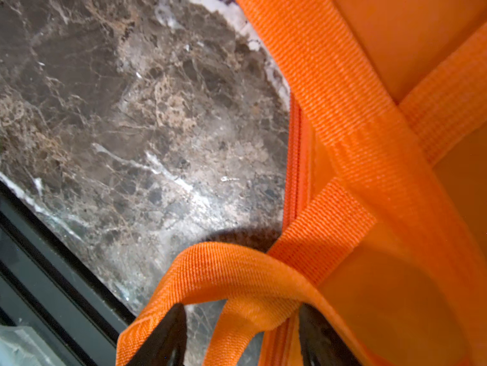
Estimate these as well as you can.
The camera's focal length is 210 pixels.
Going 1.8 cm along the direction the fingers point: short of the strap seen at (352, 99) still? Yes.
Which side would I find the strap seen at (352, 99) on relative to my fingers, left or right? Should be right.
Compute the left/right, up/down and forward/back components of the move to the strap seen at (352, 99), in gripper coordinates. The gripper should go 4.3 cm right, 8.0 cm up and 3.1 cm forward.
